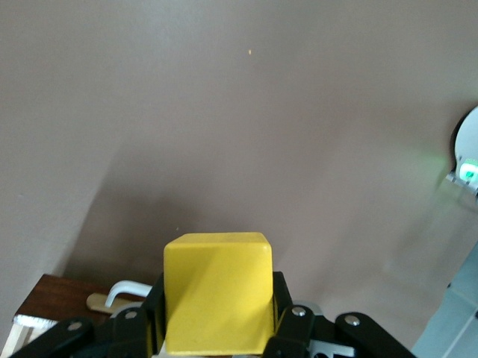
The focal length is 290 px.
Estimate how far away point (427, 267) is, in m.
0.684
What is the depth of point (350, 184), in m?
0.561
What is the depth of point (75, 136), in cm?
41.8
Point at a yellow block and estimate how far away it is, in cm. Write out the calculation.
Position in the image: (217, 291)
Edge pixels: (165, 295), (273, 292)
Size in pixels = sqrt((273 - 165)**2 + (295 - 292)**2) = 108 px
Actual size ~ 4.8 cm
Depth = focal length * actual size / size in pixels = 290 * 4.8 / 108 = 12.9 cm
